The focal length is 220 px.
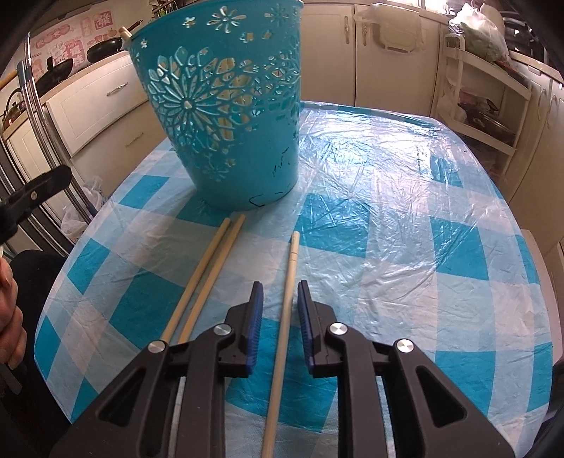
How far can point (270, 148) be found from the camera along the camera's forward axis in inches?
5.57

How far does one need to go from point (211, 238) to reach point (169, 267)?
4.1cm

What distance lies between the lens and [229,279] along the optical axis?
0.457ft

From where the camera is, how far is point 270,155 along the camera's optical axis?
0.477 ft

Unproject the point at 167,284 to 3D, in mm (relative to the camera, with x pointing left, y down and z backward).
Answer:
(84, 36, -140)

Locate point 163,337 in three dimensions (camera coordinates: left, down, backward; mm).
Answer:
(75, 64, -111)

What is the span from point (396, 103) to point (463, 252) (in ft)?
3.10

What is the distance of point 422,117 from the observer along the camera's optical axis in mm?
270

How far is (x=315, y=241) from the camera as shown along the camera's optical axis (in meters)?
0.15

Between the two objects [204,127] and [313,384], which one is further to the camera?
[204,127]

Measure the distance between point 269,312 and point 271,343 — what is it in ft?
0.06

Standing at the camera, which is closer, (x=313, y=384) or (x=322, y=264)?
(x=313, y=384)

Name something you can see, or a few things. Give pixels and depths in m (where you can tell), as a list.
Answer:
- single chopstick [287, 282]: 0.133 m
- white trolley shelf [483, 94]

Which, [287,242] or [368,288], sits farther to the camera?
[287,242]

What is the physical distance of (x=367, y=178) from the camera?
191 millimetres

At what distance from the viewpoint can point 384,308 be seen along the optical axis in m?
0.12

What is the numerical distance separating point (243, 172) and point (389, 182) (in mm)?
136

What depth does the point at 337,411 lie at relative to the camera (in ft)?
0.27
